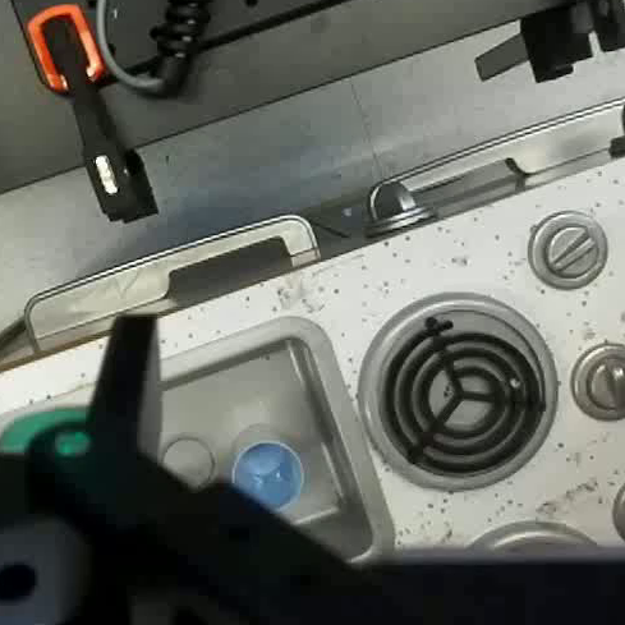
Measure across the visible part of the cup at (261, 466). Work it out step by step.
Real span ≈ 5.3 cm
Edge pixels: (239, 454), (301, 489)
Apparent span = √((301 - 239)² + (489 - 454)²) = 71 px
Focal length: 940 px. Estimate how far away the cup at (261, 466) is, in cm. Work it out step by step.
Distance from the camera = focal length × real span / apparent span = 940 × 5.3 / 71 = 70.2 cm
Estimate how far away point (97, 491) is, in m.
0.104
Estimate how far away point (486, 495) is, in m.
0.629
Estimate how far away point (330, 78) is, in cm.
49.0
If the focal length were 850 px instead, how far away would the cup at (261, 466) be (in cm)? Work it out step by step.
Distance from the camera = focal length × real span / apparent span = 850 × 5.3 / 71 = 63.5 cm
